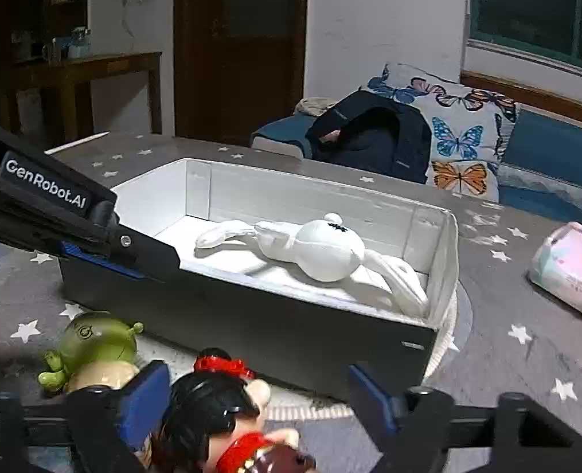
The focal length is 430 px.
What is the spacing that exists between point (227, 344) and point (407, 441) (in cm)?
20.7

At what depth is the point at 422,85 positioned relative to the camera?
66.33 inches

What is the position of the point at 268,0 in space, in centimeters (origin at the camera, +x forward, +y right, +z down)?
(232.0, -11.0, -144.6)

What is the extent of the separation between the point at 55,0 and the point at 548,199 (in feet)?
12.006

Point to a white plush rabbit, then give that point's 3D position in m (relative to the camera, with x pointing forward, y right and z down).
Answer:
(316,253), at (0.346, 0.020, 0.014)

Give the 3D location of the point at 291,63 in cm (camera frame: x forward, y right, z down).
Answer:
(237.9, 1.3, -102.4)

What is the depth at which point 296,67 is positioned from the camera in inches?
84.76

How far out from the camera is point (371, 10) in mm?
1896

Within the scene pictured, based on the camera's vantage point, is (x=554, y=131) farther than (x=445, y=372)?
Yes

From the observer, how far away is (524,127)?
5.360 feet

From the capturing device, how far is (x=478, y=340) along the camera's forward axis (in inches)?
12.37

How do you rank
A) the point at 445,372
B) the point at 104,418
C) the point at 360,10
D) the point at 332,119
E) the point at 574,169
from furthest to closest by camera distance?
the point at 360,10 → the point at 574,169 → the point at 332,119 → the point at 445,372 → the point at 104,418

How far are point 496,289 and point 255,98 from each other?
2.412 m

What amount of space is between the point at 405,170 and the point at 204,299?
1.204 metres

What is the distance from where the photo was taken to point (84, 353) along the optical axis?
217 mm

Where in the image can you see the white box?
[445, 259]

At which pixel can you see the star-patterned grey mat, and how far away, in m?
(545,385), 0.267 m

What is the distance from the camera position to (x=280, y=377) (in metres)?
0.261

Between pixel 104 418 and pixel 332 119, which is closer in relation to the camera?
pixel 104 418

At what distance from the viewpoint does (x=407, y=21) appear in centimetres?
184.8
